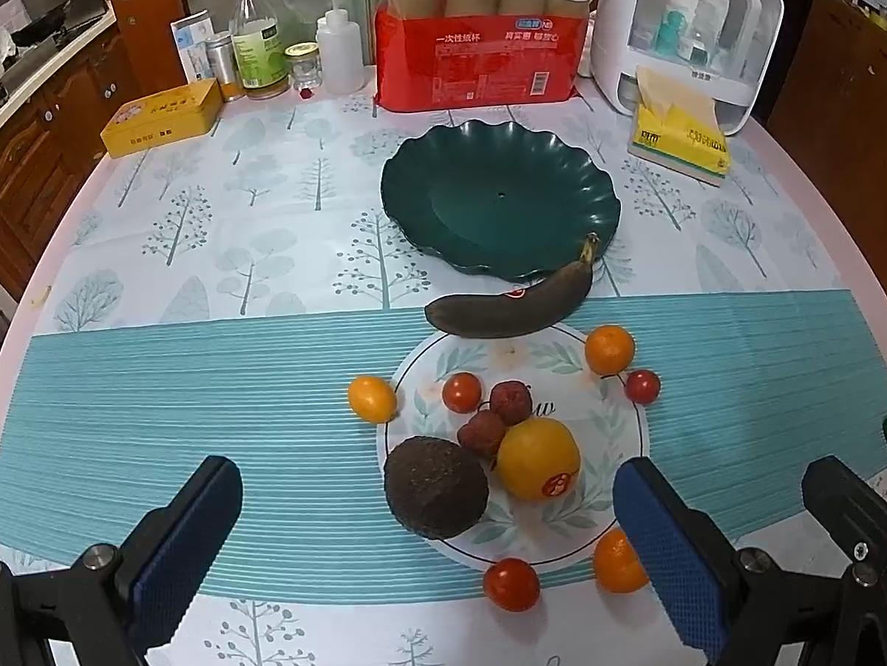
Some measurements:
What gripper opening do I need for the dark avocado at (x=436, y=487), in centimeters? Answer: Looks like 6.1cm.
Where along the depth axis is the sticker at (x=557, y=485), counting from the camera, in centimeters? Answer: That's 25.9cm.
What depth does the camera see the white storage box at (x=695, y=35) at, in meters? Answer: Approximately 0.451m.
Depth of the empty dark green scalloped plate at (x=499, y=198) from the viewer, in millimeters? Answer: 444mm or so.
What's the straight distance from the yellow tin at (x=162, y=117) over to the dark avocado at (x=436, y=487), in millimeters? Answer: Close to 609mm.
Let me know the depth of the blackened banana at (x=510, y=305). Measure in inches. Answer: Estimated at 13.4in.
